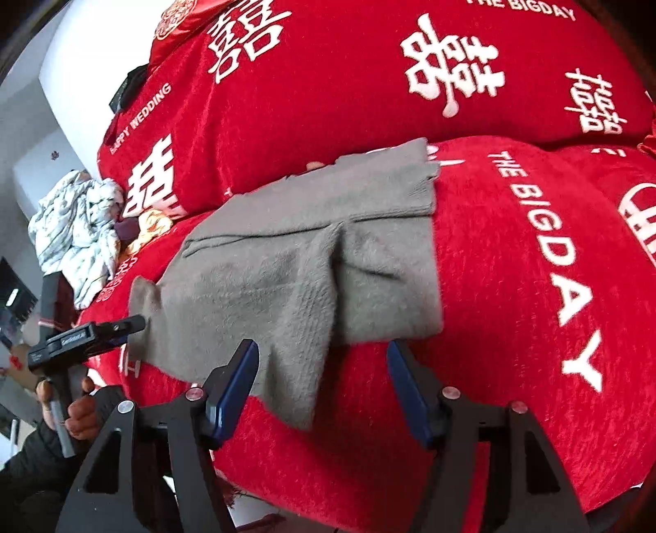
Question: Tell me how far into the scene pixel (440, 160) sits, measured from the camera. (Unit: m)
Answer: approximately 0.304 m

Question: Estimate the distance between the camera and pixel (403, 434). (Unit: m)
Answer: approximately 0.111 m

Question: Looking at this photo, what's the depth of pixel (291, 400) (m)?
Answer: approximately 0.121 m

Question: Between pixel (321, 332) and pixel (422, 287), what's closest to the camera?
Answer: pixel (321, 332)

